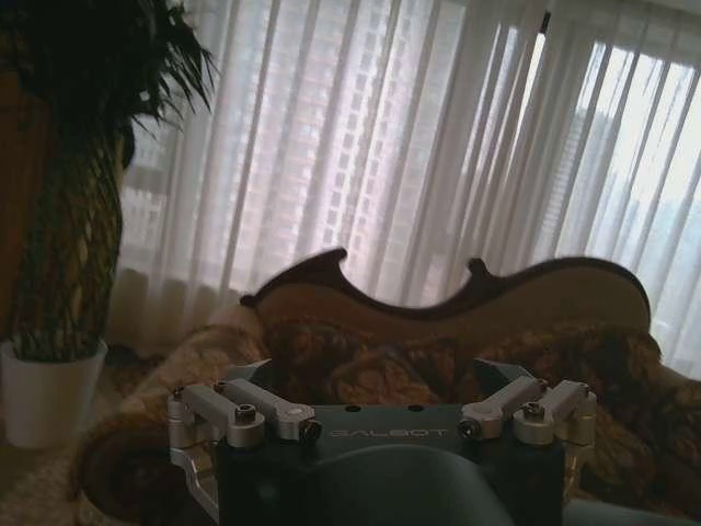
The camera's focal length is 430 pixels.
From the camera's viewpoint, the closer of the spot at (108, 49) and the spot at (651, 347) is the spot at (108, 49).
Looking through the camera, the spot at (142, 339) is about 238 cm away.
The range from the camera to the spot at (307, 125) is 218 cm.
The camera is separated from the spot at (10, 129) by 197 cm.
As far as I can tell, the spot at (664, 125) is 230 cm from the camera.
From the viewpoint of this photo, the spot at (491, 59) is 219 cm away.
The Euclidean distance from the spot at (108, 49) to the spot at (142, 339) measures 156 cm.
